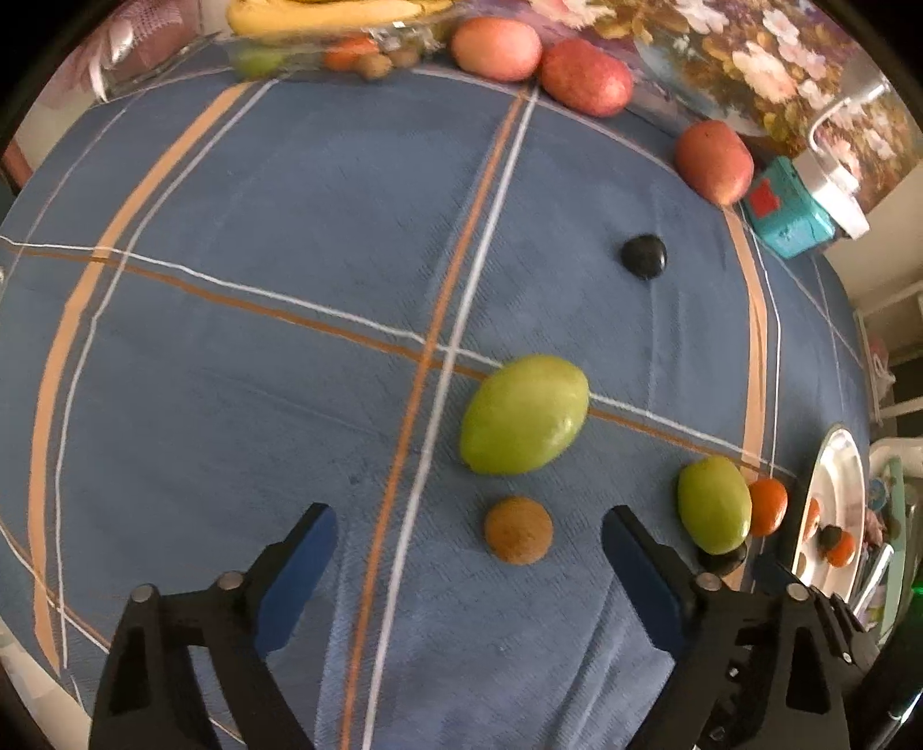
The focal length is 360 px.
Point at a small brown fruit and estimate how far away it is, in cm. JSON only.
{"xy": [517, 530], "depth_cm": 12.2}
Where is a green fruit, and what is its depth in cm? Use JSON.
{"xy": [524, 415], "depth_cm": 11.6}
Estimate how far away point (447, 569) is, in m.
0.13
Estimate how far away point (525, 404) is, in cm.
11.6
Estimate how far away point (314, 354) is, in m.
0.13
